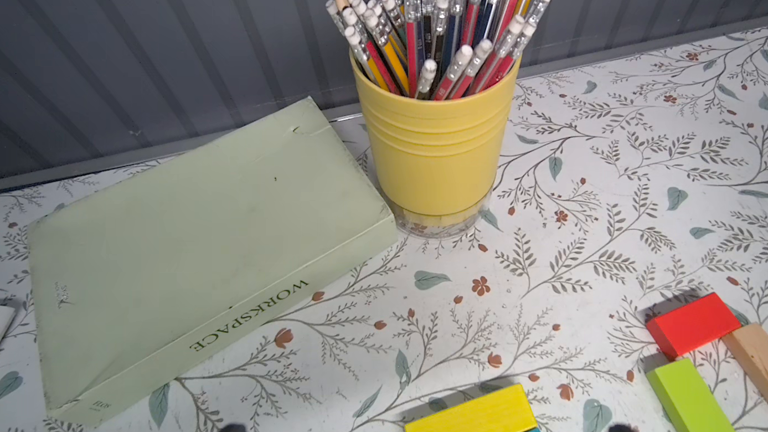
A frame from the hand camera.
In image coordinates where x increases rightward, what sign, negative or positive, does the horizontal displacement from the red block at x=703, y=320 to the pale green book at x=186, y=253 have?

negative

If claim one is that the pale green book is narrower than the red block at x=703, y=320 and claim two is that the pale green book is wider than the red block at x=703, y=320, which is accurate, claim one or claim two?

claim two

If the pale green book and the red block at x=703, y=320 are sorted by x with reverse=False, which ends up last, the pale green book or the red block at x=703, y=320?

the red block

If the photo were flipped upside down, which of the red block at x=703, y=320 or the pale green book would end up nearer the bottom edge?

the pale green book

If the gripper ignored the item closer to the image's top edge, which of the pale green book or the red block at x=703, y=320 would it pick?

the red block

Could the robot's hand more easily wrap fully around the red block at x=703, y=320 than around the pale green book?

yes

